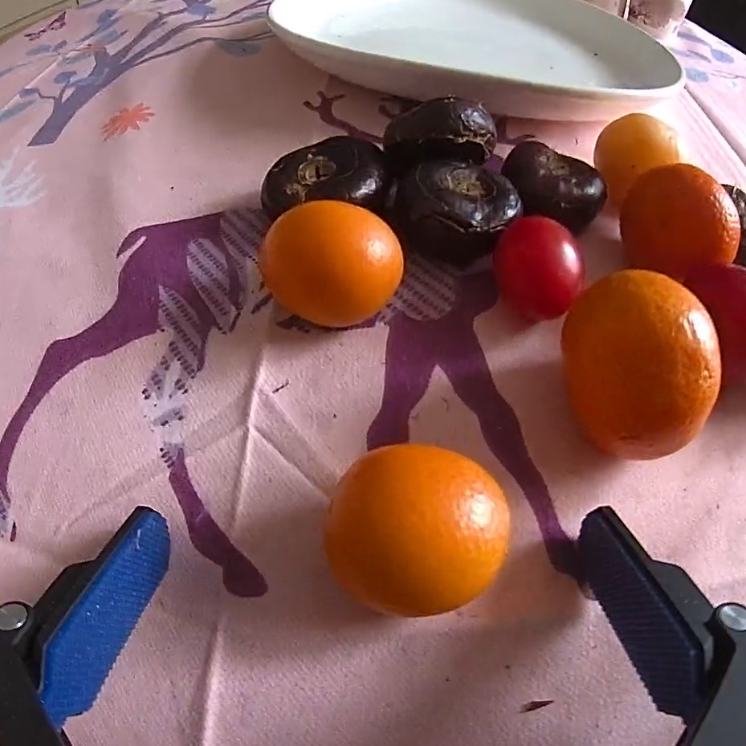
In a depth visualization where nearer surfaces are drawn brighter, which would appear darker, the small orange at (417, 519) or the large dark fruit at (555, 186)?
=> The large dark fruit
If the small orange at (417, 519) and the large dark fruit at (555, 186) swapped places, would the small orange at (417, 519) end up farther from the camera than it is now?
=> Yes
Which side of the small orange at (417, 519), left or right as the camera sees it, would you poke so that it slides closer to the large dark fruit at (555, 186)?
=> Left
